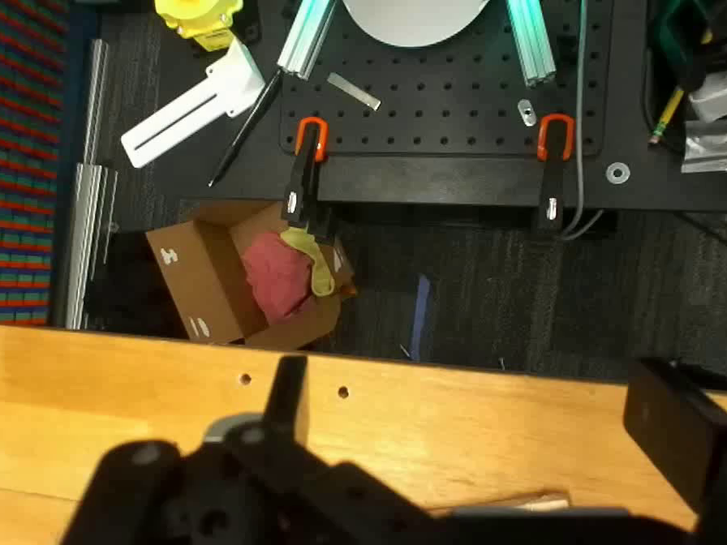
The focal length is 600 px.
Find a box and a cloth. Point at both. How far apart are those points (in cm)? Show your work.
Box: at (198, 246), depth: about 119.4 cm
Cloth: at (277, 266), depth: about 129.7 cm
Gap across the image: about 15.0 cm
Depth gap = 129.7 - 119.4 = 10.3 cm
Distance = sqrt(gap across the image^2 + depth gap^2) = sqrt(15.0^2 + 10.3^2) = 18.2 cm
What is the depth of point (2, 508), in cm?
53.5
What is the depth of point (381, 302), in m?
1.343
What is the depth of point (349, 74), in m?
0.601
